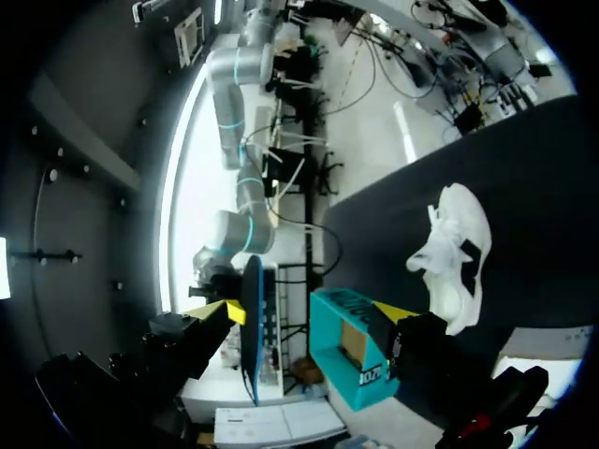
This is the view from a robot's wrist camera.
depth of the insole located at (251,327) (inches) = 8.5
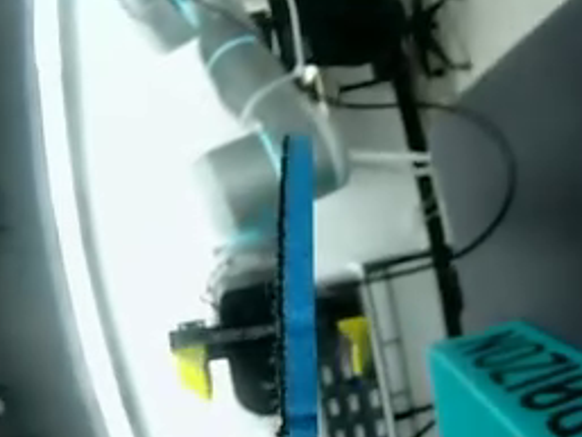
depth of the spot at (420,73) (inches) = 111.2
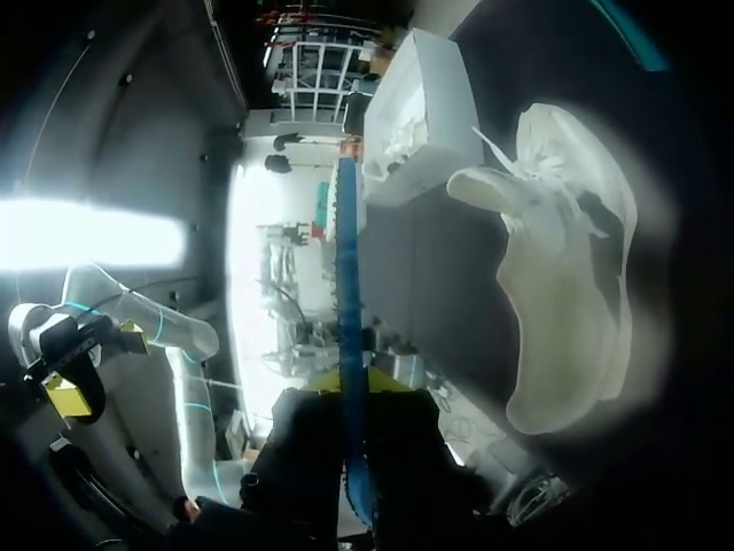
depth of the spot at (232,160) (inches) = 152.7
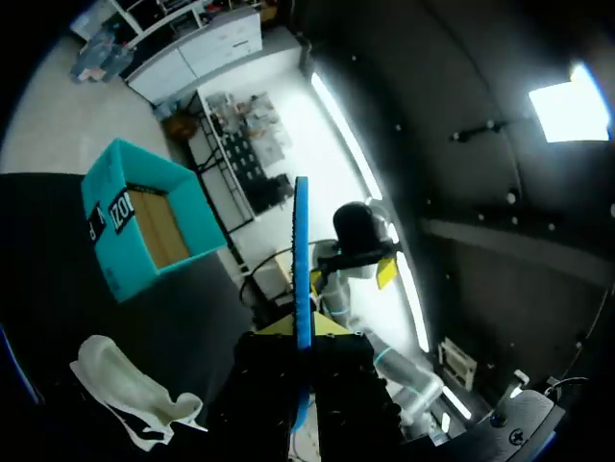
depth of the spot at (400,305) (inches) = 144.3
